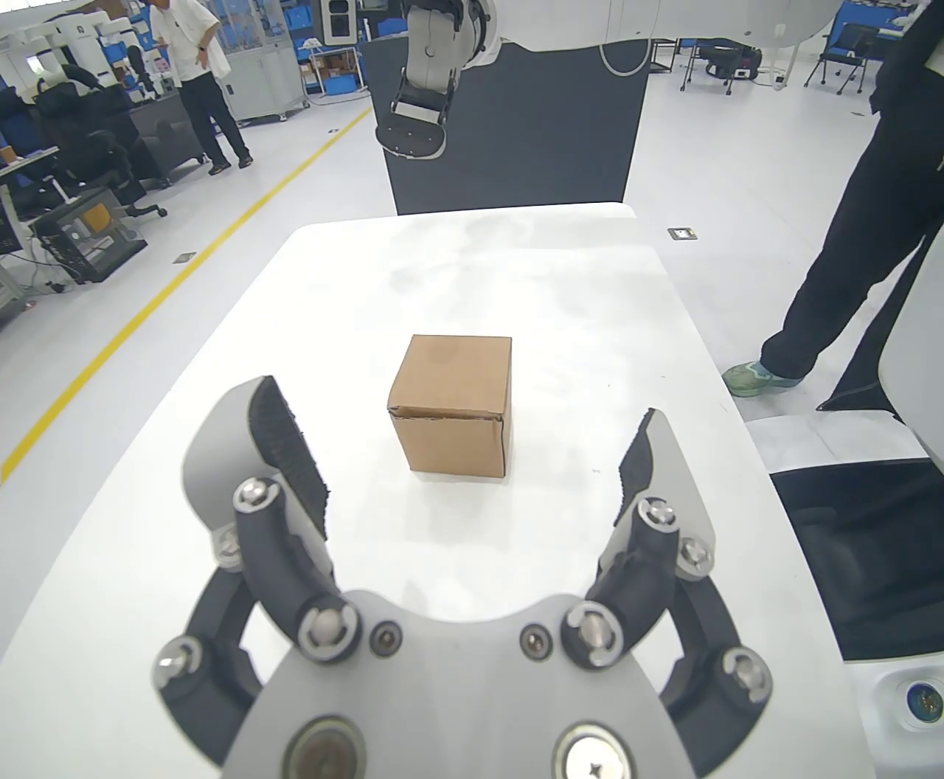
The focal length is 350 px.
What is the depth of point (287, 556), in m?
0.072
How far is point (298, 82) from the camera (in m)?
4.783
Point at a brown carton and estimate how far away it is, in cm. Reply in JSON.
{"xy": [450, 393], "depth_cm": 24.1}
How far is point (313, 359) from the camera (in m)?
0.413
